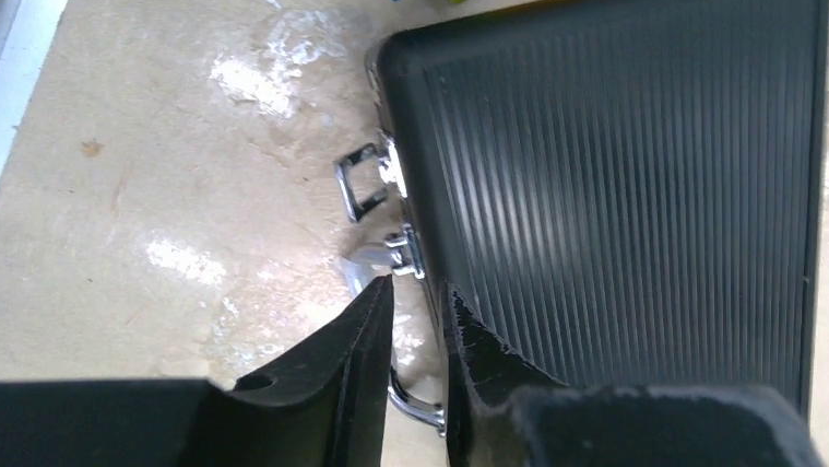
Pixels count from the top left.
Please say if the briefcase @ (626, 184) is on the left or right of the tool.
right
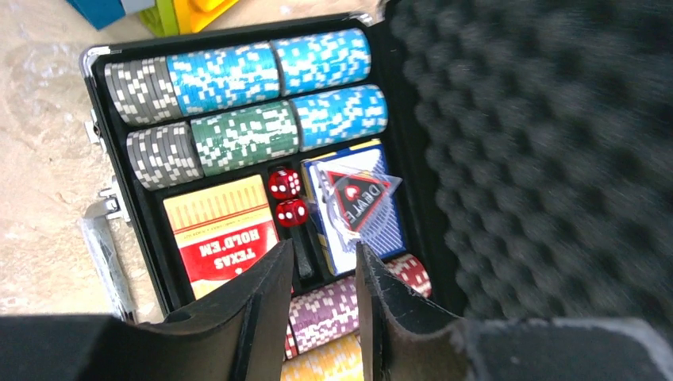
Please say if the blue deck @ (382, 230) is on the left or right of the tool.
right
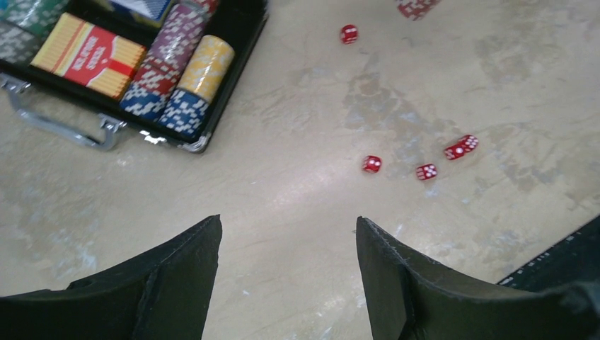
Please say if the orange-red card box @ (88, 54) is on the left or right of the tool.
left
